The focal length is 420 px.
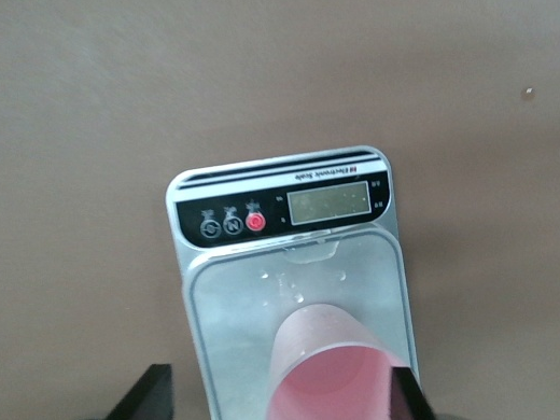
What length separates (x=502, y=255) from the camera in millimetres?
310

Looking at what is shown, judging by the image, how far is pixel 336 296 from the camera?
0.27 metres

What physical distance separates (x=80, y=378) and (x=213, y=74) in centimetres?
22.9

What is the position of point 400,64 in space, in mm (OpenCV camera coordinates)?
(83, -101, 286)

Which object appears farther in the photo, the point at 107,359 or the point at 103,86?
the point at 107,359

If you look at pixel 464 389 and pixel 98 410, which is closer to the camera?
pixel 98 410

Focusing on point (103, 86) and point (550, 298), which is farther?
point (550, 298)

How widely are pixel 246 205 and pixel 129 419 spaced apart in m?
0.17

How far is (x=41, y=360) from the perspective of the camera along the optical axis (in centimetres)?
29.3

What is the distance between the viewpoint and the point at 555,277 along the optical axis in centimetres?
31.6

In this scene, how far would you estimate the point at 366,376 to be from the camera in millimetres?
260

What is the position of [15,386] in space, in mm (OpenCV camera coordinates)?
(-182, 121, 294)

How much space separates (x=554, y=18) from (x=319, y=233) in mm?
231

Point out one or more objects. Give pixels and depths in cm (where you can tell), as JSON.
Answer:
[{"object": "pink cup", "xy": [332, 401]}, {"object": "kitchen scale", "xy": [229, 316], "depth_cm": 26.7}]

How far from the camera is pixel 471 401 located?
1.066ft

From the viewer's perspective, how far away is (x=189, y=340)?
300mm

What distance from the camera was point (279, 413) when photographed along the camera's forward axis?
21.4 cm

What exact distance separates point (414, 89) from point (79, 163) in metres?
0.23
